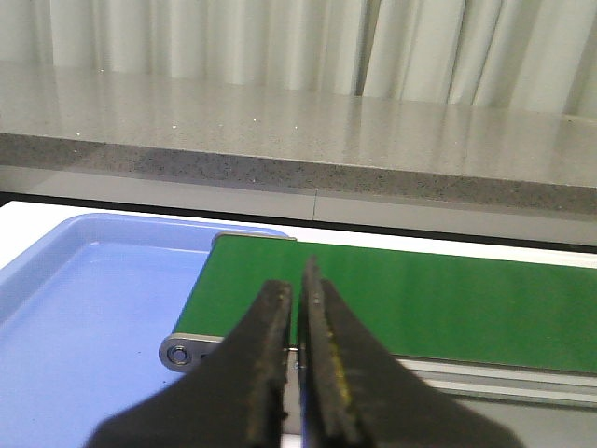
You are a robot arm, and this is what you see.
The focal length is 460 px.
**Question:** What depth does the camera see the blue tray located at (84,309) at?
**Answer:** approx. 0.421 meters

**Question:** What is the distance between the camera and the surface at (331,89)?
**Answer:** approx. 1.151 meters

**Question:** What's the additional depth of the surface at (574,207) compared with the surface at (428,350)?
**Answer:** approx. 0.294 meters

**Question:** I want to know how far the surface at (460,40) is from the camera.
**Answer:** approx. 1.087 meters

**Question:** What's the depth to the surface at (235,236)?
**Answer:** approx. 0.434 meters

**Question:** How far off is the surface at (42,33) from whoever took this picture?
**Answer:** approx. 1.107 meters

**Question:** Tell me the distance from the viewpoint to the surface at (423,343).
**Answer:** approx. 0.313 meters

